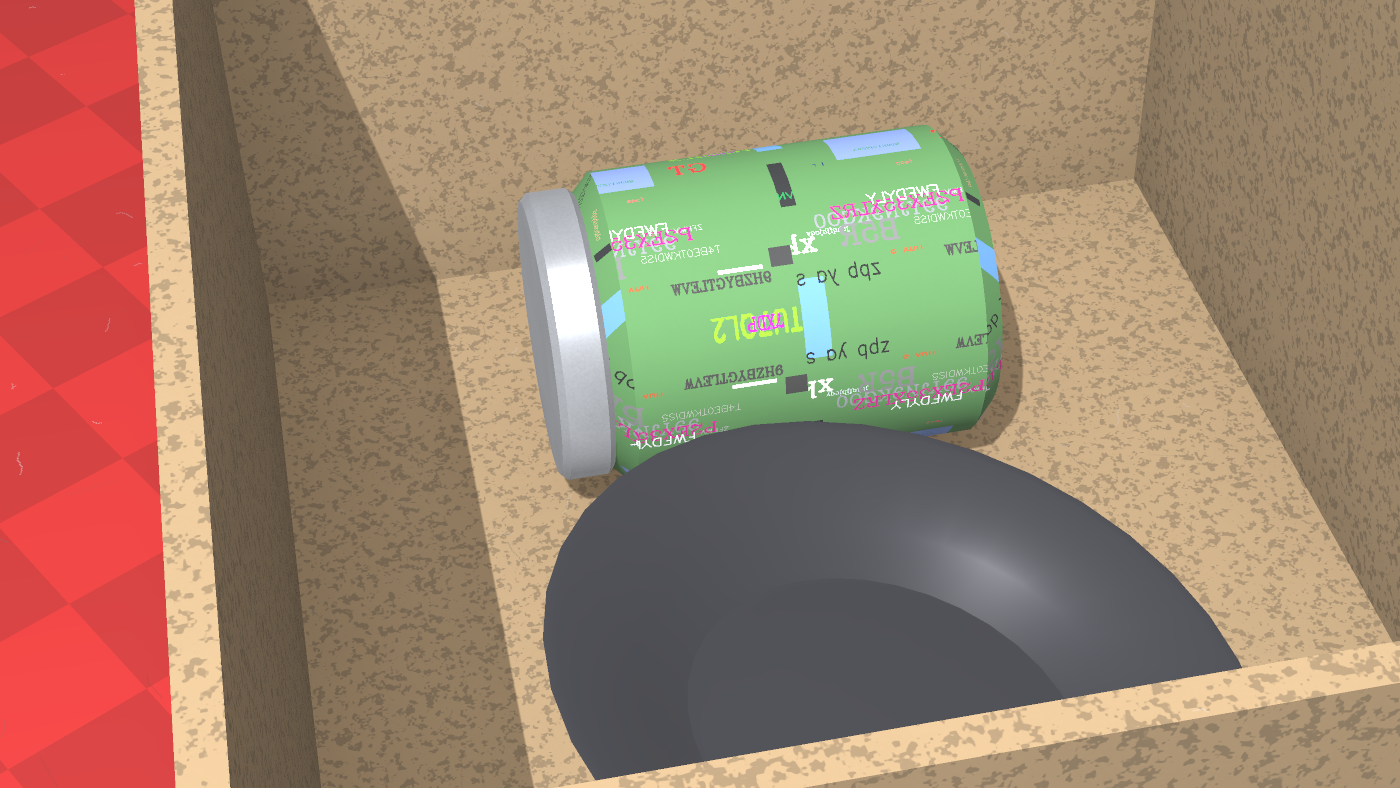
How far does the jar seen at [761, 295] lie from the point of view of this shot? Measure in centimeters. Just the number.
64.4
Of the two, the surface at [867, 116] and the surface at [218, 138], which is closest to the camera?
surface at [218, 138]
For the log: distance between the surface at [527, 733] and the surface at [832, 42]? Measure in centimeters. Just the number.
24.0
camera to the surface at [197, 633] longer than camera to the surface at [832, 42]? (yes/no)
No
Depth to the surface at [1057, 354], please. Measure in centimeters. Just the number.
73.6
